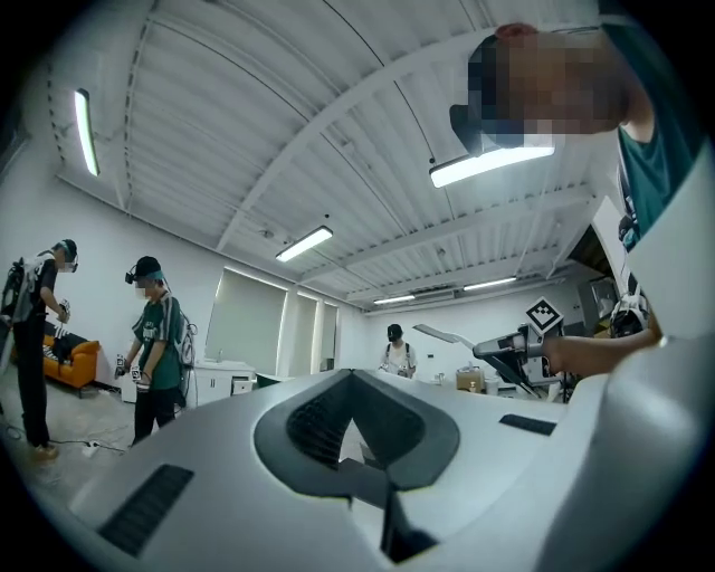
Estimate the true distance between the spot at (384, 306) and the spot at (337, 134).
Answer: 15.7 feet
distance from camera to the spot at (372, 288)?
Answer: 14.9 feet
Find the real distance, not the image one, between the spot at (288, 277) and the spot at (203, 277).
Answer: 5.5 feet
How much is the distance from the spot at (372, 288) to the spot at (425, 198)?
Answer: 9.9 feet
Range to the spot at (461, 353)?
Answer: 12.7 feet
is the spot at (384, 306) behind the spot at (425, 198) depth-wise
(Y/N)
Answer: Y
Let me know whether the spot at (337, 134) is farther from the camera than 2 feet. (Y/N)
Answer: Y
